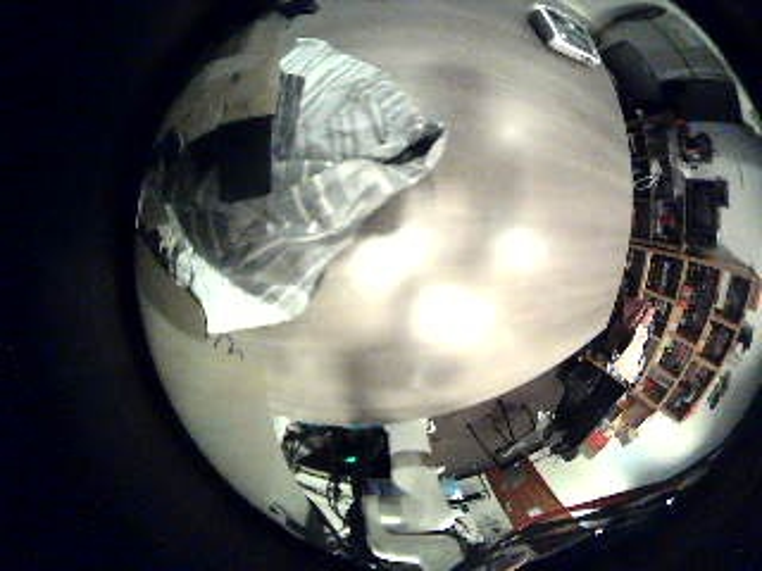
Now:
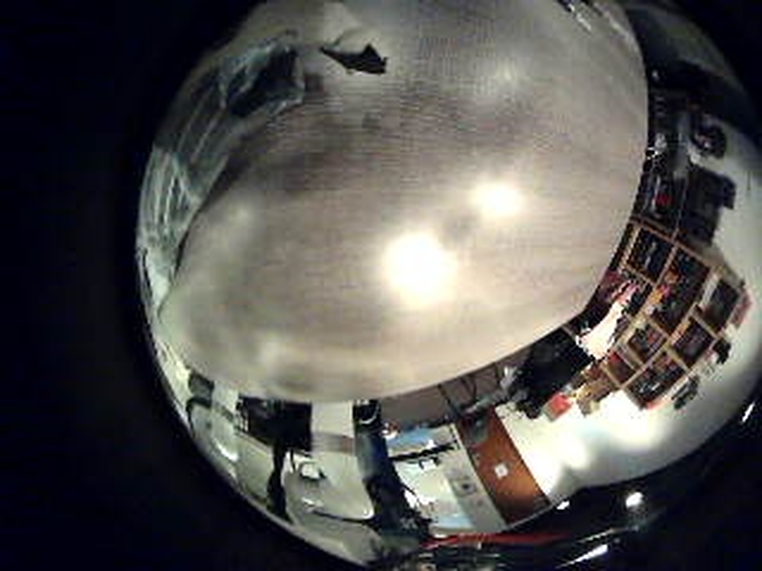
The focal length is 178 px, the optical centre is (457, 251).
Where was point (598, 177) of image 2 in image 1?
[598, 238]
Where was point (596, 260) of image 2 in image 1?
[606, 287]
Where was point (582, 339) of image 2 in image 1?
[613, 366]
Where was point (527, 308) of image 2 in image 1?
[567, 323]
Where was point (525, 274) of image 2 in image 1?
[564, 300]
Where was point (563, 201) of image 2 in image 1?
[580, 257]
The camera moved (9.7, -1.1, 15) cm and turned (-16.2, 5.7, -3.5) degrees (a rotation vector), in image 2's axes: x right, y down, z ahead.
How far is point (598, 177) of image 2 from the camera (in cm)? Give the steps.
In image 1: (598, 238)
Lens distortion: too large to triangulate
Estimated depth ≈ 16.4 cm
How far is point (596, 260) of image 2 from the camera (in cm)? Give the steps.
In image 1: (606, 287)
Lens distortion: too large to triangulate
Estimated depth ≈ 24.2 cm
